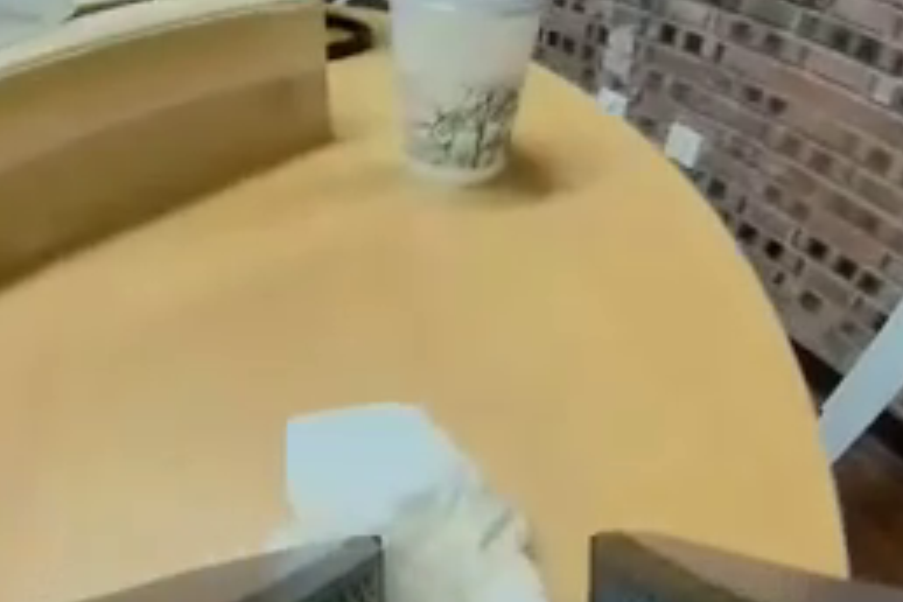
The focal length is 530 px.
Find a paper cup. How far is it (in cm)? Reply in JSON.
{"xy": [463, 71], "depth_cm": 22.6}
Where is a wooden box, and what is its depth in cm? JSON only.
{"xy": [75, 141], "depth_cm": 19.2}
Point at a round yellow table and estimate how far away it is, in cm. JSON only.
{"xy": [215, 358], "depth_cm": 17.1}
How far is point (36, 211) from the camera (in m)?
0.191
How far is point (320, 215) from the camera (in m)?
0.242
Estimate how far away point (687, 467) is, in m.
0.150
